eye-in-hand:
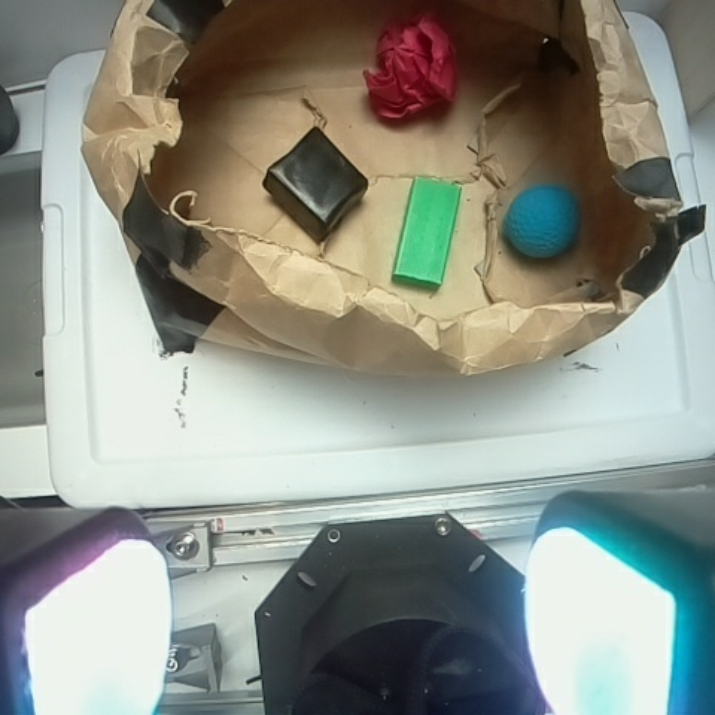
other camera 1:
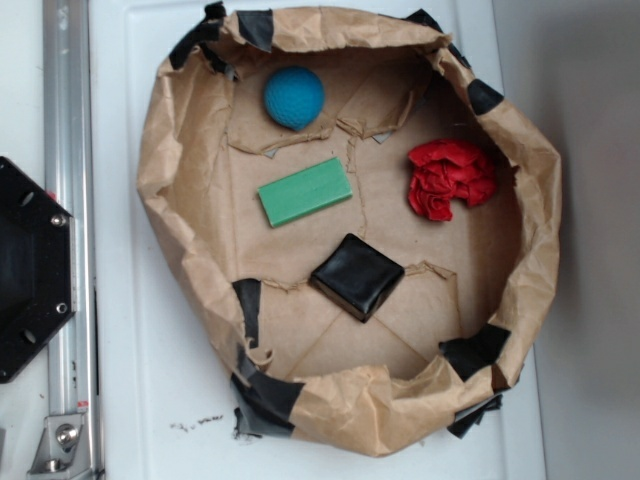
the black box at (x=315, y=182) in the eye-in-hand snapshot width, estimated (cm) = 4.7
